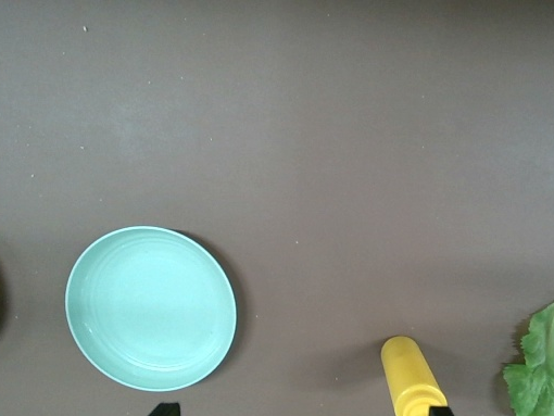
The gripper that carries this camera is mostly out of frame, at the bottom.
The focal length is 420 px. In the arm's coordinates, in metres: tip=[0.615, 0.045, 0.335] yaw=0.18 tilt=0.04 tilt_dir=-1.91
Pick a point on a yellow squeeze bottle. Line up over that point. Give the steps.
Yellow squeeze bottle: pixel (414, 390)
Where the gripper would land: (329, 269)
Offset right in the picture ≈ 0.078 m
Offset up in the picture ≈ -0.089 m
Picture right, in the arm's axes = (cos(yaw), sin(yaw)) = (cos(0.18), sin(0.18)) = (0.984, 0.179)
Picture up, in the arm's axes = (-sin(yaw), cos(yaw)) = (-0.179, 0.984)
Move = offset right × picture right + offset up × picture up = 0.078 × (0.984, 0.179) + (-0.089) × (-0.179, 0.984) = (0.093, -0.074) m
New position = tip + move = (0.615, 0.045) + (0.093, -0.074) = (0.708, -0.029) m
Length of the move = √(0.093² + (-0.074)²) = 0.119 m
Lined up before moving (within 0.02 m)? 0.119 ≥ 0.02, so no
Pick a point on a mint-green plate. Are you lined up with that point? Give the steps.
Mint-green plate: pixel (151, 310)
Where the gripper would land: (329, 269)
Offset right in the picture ≈ -0.215 m
Offset up in the picture ≈ -0.046 m
Picture right, in the arm's axes = (cos(yaw), sin(yaw)) = (cos(0.18), sin(0.18)) = (0.984, 0.179)
Picture up, in the arm's axes = (-sin(yaw), cos(yaw)) = (-0.179, 0.984)
Move = offset right × picture right + offset up × picture up = -0.215 × (0.984, 0.179) + (-0.046) × (-0.179, 0.984) = (-0.203, -0.084) m
New position = tip + move = (0.615, 0.045) + (-0.203, -0.084) = (0.412, -0.039) m
Length of the move = √((-0.203)² + (-0.084)²) = 0.220 m
Lined up (within 0.02 m)? 0.220 ≥ 0.02, so no
